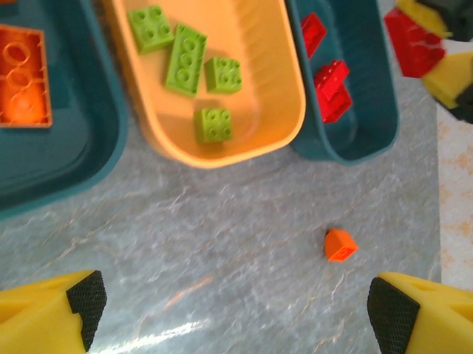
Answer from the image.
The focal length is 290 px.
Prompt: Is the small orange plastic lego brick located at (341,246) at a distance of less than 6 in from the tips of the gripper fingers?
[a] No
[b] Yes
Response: a

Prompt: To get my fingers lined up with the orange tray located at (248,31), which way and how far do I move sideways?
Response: right by 0.5 in

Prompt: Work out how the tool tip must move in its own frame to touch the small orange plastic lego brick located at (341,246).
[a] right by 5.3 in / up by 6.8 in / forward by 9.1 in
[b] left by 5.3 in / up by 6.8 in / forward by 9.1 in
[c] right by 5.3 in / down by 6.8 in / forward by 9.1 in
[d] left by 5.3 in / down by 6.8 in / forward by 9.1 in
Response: c

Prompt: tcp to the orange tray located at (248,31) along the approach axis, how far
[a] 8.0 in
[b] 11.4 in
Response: b

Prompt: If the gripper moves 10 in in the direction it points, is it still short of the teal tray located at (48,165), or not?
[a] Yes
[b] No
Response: b

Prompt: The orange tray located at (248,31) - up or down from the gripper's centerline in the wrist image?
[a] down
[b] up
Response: b

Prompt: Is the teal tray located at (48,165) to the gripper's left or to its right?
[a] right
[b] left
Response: b

